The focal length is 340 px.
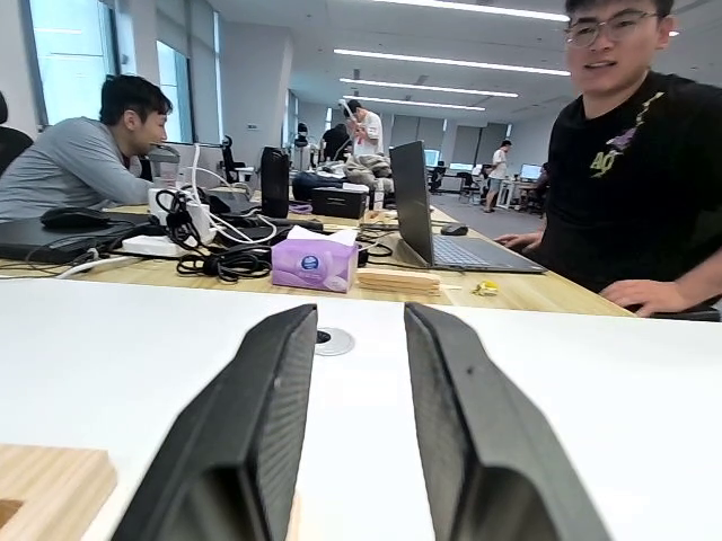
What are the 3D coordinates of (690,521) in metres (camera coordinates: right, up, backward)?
(0.195, -0.136, -0.195)

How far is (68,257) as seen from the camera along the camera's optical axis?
1.778 feet

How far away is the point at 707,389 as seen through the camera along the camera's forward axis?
0.330 metres

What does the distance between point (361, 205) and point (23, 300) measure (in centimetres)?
101.9

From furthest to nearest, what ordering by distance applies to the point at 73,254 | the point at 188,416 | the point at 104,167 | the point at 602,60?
the point at 104,167
the point at 602,60
the point at 73,254
the point at 188,416

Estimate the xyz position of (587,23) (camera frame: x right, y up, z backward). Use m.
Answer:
(0.460, 0.543, -0.686)

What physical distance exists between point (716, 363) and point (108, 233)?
92.9 centimetres

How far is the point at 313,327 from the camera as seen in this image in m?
0.093

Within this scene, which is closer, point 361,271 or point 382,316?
point 382,316

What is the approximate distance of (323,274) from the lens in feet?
1.684

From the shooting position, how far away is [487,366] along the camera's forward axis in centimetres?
6.7

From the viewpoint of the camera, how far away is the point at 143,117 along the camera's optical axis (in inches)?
45.94

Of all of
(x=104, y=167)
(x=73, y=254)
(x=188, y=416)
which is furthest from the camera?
(x=104, y=167)

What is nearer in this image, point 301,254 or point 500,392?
point 500,392

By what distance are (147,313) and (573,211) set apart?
3.053 feet

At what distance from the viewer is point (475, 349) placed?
71 millimetres

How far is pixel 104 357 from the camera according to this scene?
30.7 cm

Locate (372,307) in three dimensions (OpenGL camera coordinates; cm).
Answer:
(1.7, -2.2, -45.8)

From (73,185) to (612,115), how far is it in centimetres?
150.8

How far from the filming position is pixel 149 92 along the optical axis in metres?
1.171

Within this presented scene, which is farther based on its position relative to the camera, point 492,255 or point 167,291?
point 492,255

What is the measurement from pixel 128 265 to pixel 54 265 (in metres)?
0.102

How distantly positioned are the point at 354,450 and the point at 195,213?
1.881 ft
